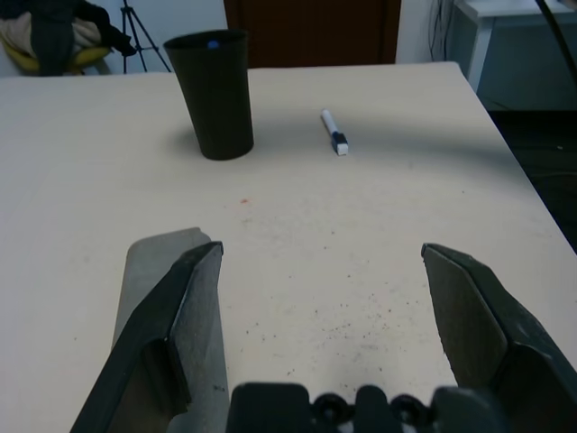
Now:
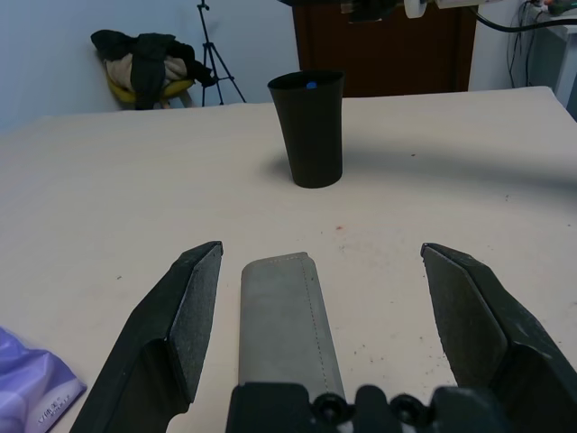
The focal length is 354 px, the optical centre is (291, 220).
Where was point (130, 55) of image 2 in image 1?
[28, 14]
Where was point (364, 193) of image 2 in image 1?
[274, 164]
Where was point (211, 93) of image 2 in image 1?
[133, 63]
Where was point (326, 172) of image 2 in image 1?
[236, 143]
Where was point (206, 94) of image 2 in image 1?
[128, 64]
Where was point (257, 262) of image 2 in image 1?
[144, 240]
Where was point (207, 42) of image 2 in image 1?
[126, 7]
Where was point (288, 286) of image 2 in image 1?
hidden
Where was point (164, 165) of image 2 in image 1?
[58, 138]
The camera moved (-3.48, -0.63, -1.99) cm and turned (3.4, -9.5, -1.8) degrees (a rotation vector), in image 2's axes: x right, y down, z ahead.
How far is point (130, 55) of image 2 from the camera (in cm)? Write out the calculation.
Match in image 1: (28, 14)
Lens distortion: too large to triangulate
Depth ~ 143.1 cm
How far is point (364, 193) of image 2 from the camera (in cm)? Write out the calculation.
Match in image 1: (274, 164)
Lens distortion: small
With the camera's turn undone = (274, 164) rotated by (-3.4, 9.5, 1.8) degrees = (334, 186)
Disparity in x = 334 - 364 = -30 px
Pixels from centre = 334 - 291 = 43 px
Depth = (focal length * move right - pixels from centre * move ahead) / disparity = (354 * (-3.48) - 43 * (-1.99)) / (-30) = (-1231.92 - (-85.57)) / (-30) = -1146.35 / (-30) = 38.2 cm
